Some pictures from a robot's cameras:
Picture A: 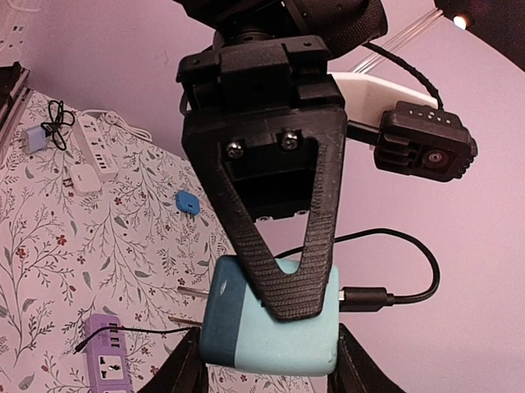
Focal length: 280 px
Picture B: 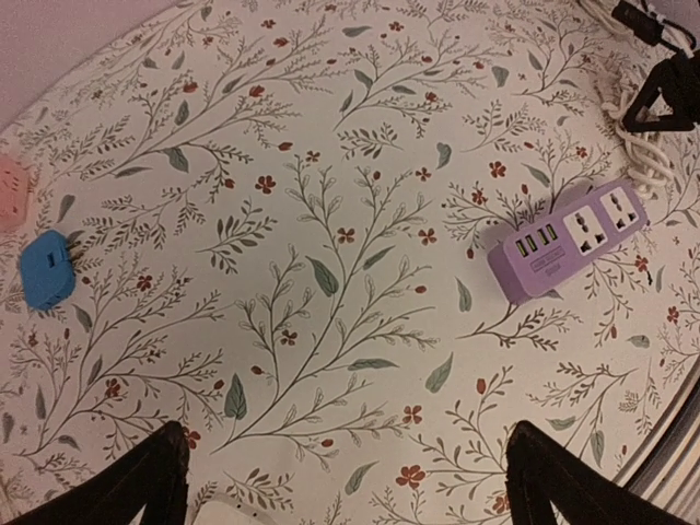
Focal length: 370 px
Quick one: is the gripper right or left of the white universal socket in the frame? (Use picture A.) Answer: right
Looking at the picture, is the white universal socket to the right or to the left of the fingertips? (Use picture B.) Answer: right
